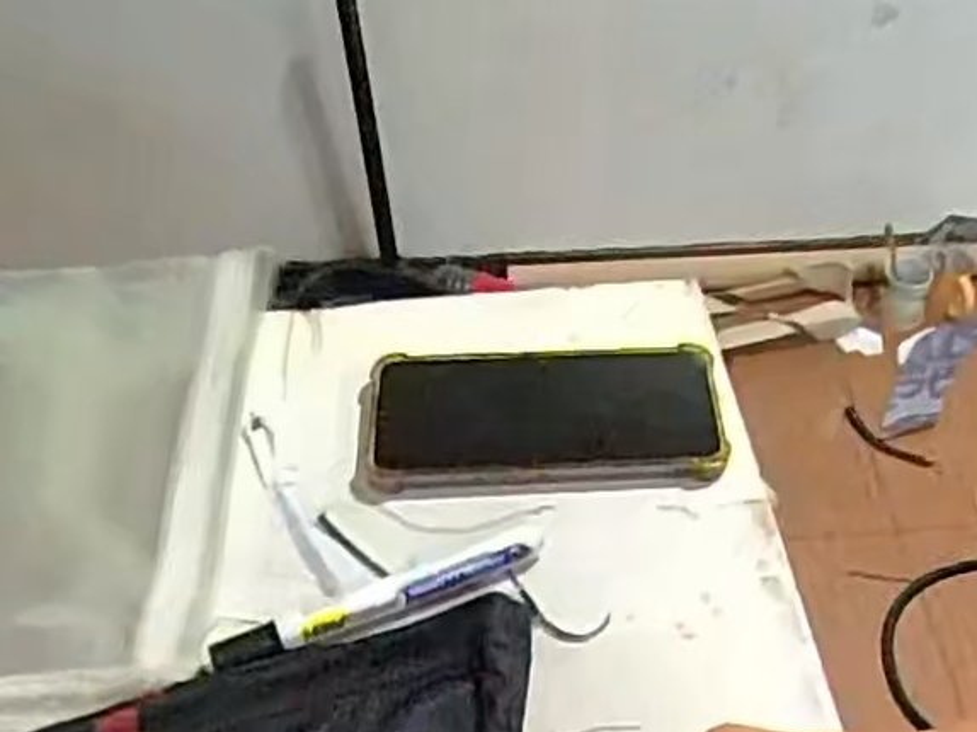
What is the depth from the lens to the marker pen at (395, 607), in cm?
47.1
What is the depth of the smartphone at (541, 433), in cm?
54.5
